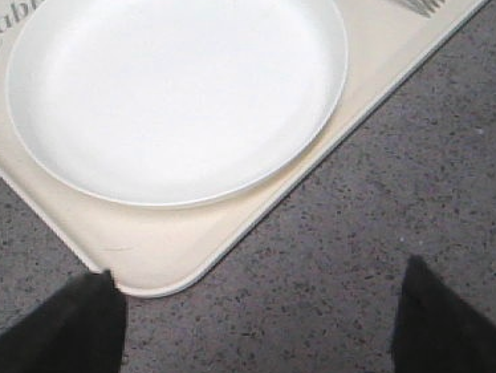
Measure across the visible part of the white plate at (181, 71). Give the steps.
Actual span ≈ 18.2 cm
Opposite edges: (10, 106), (345, 39)
Span in pixels = sqrt((345 - 10)^2 + (106 - 39)^2) = 342 px
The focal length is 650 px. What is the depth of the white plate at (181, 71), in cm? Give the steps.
Depth = focal length * actual span / span in pixels = 650 * 18.2 / 342 = 34.6 cm
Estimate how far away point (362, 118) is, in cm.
33.9
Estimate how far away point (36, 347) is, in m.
0.087
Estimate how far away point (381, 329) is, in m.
0.287
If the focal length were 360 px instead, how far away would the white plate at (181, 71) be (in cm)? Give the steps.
Depth = focal length * actual span / span in pixels = 360 * 18.2 / 342 = 19.2 cm
